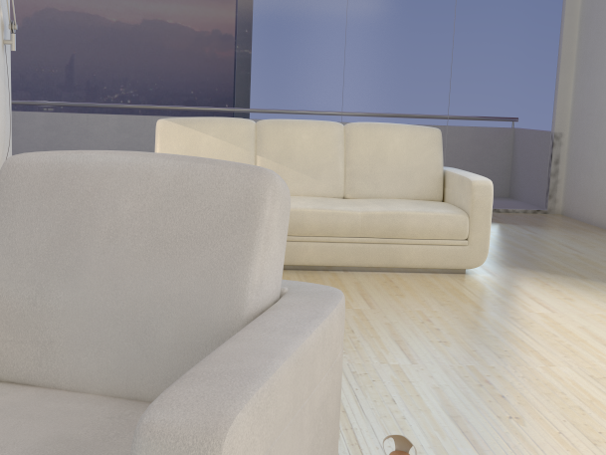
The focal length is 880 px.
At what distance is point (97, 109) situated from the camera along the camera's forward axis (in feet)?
43.3

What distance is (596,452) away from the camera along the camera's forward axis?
2.59 metres

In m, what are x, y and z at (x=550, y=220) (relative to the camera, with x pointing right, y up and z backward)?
(2.22, 0.06, -8.03)

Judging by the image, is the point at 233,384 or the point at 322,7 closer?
the point at 233,384

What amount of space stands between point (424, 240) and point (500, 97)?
358 centimetres

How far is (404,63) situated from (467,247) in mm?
3394

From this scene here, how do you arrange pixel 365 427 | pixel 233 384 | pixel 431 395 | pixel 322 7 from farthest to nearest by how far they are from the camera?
pixel 322 7, pixel 431 395, pixel 365 427, pixel 233 384

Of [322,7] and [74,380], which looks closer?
[74,380]

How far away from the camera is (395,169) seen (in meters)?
5.70

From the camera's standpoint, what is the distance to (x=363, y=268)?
5224mm

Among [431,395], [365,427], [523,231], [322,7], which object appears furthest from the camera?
[322,7]

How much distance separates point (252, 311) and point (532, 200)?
284 inches

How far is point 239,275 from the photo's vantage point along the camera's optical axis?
1.69 m

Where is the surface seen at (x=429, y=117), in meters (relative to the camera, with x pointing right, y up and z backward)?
(1.17, 1.02, -8.31)

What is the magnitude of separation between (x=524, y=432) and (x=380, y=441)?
1.54 feet

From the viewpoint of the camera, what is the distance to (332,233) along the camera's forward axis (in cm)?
514

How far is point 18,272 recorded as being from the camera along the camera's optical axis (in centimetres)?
179

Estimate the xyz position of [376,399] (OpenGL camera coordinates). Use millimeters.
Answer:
(246, -577, -2957)

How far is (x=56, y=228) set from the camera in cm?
179

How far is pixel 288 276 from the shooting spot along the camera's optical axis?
16.4 ft

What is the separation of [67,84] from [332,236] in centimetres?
872

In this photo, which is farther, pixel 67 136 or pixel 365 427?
pixel 67 136

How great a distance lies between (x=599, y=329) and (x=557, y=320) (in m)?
0.20
